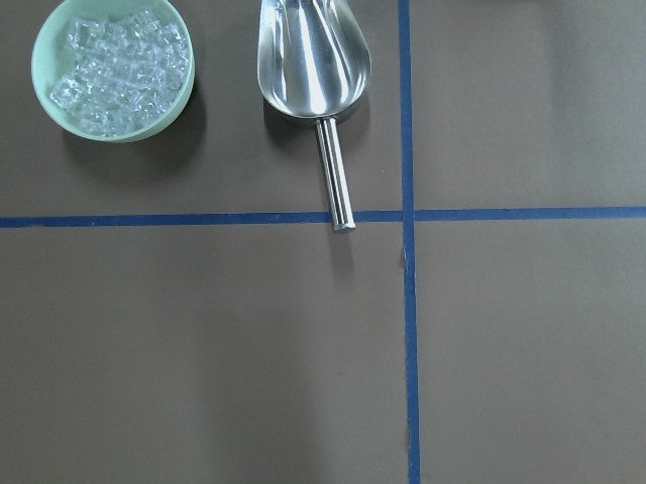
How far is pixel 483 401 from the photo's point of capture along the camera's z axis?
1.319ft

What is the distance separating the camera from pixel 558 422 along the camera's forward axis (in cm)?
39.8

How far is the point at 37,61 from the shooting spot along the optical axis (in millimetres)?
388

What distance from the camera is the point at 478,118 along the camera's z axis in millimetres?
424

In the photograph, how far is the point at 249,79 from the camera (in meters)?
0.436

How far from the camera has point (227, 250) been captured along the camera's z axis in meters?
0.422

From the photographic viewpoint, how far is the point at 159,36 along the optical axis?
1.320 feet

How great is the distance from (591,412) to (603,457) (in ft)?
0.124

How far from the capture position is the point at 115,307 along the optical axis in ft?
1.382

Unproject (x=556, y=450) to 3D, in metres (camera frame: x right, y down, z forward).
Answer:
(0.198, 0.179, 0.396)

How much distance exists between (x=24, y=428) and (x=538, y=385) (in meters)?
0.454

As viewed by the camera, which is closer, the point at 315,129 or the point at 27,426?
the point at 315,129

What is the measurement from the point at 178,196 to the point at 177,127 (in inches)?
2.55

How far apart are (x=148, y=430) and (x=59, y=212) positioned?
215 millimetres

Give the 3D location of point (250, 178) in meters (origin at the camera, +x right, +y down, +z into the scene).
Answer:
(-0.067, -0.056, 0.427)

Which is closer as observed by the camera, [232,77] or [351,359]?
[351,359]

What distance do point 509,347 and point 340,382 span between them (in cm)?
15.0

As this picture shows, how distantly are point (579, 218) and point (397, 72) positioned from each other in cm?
21.0

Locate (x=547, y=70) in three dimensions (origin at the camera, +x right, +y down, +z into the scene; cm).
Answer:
(20.4, -15.6, 42.6)

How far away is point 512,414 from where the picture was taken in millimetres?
400

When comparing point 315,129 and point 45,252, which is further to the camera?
point 45,252
